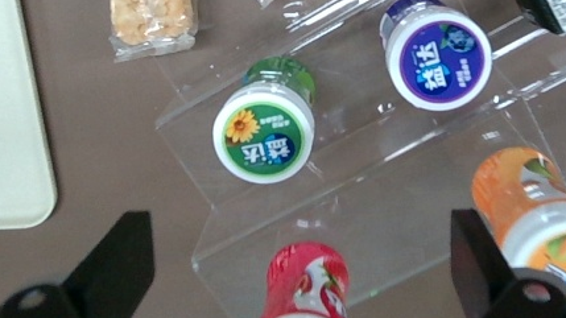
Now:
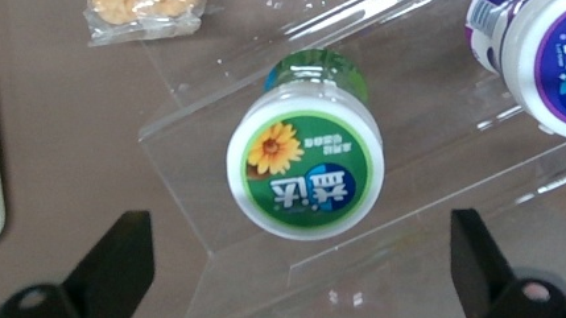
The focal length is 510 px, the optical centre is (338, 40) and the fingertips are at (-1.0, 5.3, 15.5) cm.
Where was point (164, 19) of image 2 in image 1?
[168, 39]
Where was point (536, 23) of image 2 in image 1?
[399, 38]
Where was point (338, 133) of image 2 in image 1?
[280, 114]
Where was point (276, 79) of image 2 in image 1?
[248, 80]
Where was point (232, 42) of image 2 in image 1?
[221, 52]
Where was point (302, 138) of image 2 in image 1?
[258, 118]
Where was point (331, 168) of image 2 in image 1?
[278, 136]
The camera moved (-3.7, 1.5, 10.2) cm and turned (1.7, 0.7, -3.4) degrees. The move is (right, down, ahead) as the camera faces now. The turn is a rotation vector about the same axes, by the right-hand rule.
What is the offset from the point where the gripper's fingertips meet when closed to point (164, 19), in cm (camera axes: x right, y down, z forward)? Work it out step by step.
Match in image 1: (168, 39)
Lens distortion: small
Corrected for the turn = (168, 39) rotated by (-1.7, -0.7, 3.4) degrees = (161, 44)
Disparity in y = 44 - 19 = 25 px
Pixels from centre = 44 - 40 = 4 px
Depth = (focal length · move down - pixels from centre · move ahead) / disparity = (510 · 1.5 - 4 · 10.2) / 25 = (765 - 40.8) / 25 = 724.2 / 25 = 29.0 cm
Right of the camera = (x - centre x) · depth / focal length = (164 - 338) · 29.0 / 510 = -9.9 cm
Down from the camera = (y - centre y) · depth / focal length = (19 - 40) · 29.0 / 510 = -1.2 cm
Offset = (right, down, depth) - fingertips = (-9.9, -1.2, 29.0) - (-1.0, 5.3, 15.5) = (-8.9, -6.5, 13.5) cm
Would closing now pinch that exact spot? no
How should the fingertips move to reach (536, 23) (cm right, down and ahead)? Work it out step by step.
Match in image 1: (399, 38)
Lens distortion: small
Corrected for the turn = (399, 38) rotated by (-1.7, -0.7, 3.4) degrees = (392, 57)
Disparity in x = 392 - 536 = -144 px
Pixels from centre = 392 - 338 = 54 px
Depth = (focal length · move right - pixels from centre · move ahead) / disparity = (510 · (-3.7) - 54 · 10.2) / (-144) = (-1887 - 550.8) / (-144) = -2437.8 / (-144) = 16.9 cm
Right of the camera = (x - centre x) · depth / focal length = (536 - 338) · 16.9 / 510 = 6.6 cm
Down from the camera = (y - centre y) · depth / focal length = (23 - 40) · 16.9 / 510 = -0.6 cm
Offset = (right, down, depth) - fingertips = (6.6, -0.6, 16.9) - (-1.0, 5.3, 15.5) = (7.6, -5.9, 1.4) cm
Would closing now pinch that exact spot? no
